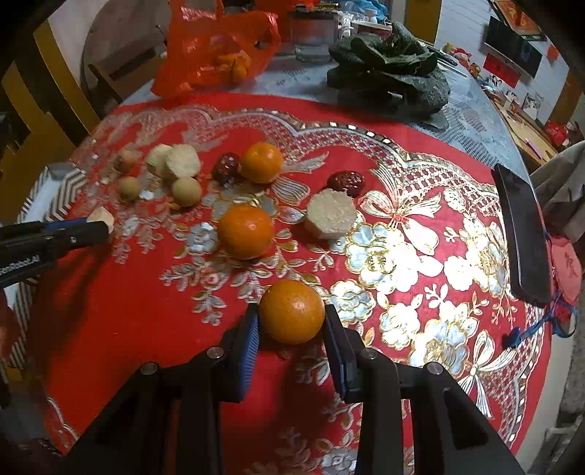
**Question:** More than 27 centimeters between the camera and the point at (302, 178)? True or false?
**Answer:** False

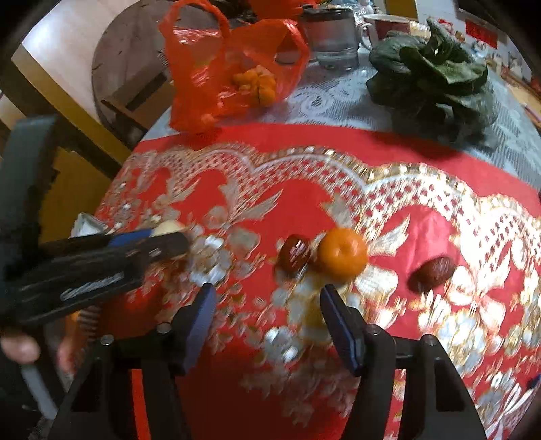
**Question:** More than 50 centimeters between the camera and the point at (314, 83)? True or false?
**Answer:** False

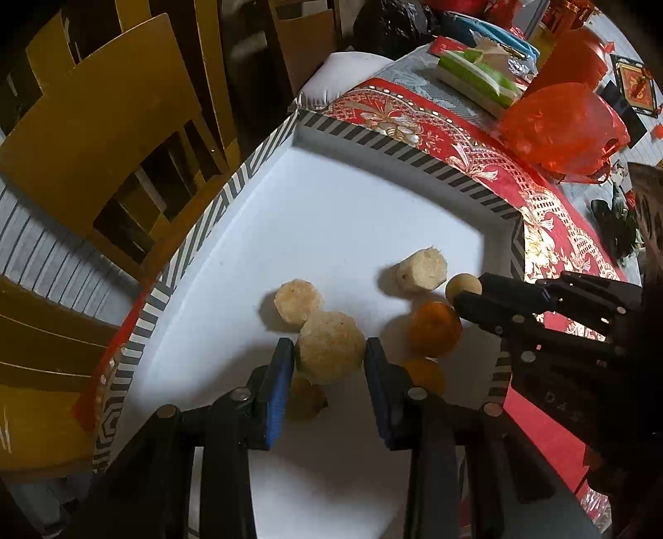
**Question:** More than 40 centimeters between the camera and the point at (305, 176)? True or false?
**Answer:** False

